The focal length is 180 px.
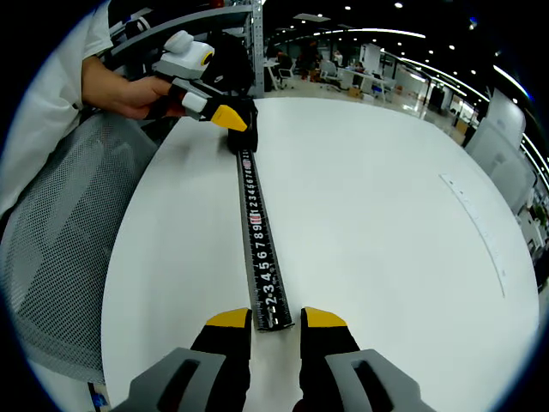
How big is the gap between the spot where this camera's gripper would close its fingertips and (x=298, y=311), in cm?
2.0

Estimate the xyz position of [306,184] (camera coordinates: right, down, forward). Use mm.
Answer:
(36, -41, 218)

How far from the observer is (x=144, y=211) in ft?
0.63

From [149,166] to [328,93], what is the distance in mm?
4022

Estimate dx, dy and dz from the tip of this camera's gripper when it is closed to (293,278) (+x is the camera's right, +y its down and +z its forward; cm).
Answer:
(1.0, -1.0, 2.3)

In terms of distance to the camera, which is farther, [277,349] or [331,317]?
[277,349]

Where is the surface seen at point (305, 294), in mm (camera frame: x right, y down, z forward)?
(24, 64, 140)

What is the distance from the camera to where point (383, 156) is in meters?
0.27

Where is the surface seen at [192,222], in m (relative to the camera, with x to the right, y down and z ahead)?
(-0.091, 0.006, 0.182)

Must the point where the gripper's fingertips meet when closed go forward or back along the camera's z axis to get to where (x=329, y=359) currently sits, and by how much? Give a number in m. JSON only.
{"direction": "back", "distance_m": 0.073}

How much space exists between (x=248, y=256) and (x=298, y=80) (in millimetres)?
5367

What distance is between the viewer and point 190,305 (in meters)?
0.13

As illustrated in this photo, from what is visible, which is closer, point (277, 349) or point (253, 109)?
point (277, 349)

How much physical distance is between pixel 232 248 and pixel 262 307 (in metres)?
0.07

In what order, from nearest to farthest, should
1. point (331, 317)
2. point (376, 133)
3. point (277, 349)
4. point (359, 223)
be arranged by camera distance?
point (331, 317) → point (277, 349) → point (359, 223) → point (376, 133)

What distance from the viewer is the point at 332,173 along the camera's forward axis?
0.23 meters

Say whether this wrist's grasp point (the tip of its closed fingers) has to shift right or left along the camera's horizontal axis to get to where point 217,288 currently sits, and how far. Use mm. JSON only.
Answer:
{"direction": "left", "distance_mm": 55}

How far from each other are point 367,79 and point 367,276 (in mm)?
4900

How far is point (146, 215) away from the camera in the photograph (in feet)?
0.62

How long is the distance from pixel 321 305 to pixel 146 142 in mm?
426

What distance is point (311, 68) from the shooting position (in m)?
3.74

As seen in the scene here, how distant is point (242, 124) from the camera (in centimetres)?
20.9

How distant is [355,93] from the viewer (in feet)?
10.57

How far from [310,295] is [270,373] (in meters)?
0.07

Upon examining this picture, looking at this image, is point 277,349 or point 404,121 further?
point 404,121

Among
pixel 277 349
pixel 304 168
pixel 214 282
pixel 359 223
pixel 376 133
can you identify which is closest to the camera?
pixel 277 349

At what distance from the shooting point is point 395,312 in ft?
0.40
